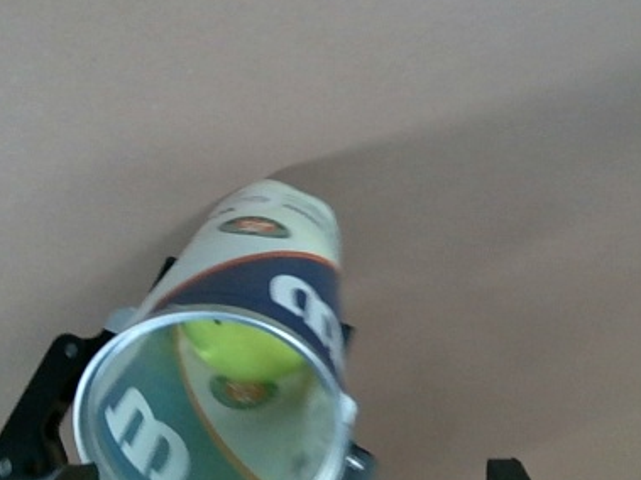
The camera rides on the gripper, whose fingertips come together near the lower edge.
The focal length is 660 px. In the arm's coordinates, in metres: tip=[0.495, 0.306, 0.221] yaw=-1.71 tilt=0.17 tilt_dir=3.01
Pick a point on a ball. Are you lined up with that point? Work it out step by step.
Ball: pixel (237, 345)
Spot straight below the gripper: (314, 231)
Error right in the image ~ -0.025 m
Error up in the image ~ -0.001 m
Image right, in the arm's axes = (cos(yaw), sin(yaw)) = (cos(-1.71), sin(-1.71)) = (-0.139, -0.990)
Image up, in the arm's axes = (-sin(yaw), cos(yaw)) = (0.990, -0.139)
Move = error right * image right + error up * image up = -0.025 * (-0.139, -0.990) + (-0.001) * (0.990, -0.139) = (0.002, 0.025) m
New position = tip + move = (0.495, 0.306) + (0.002, 0.025) = (0.497, 0.331) m
Distance to move = sqrt(0.002**2 + 0.025**2) = 0.025 m
Lined up (within 0.02 m)? 0.025 >= 0.02, so no
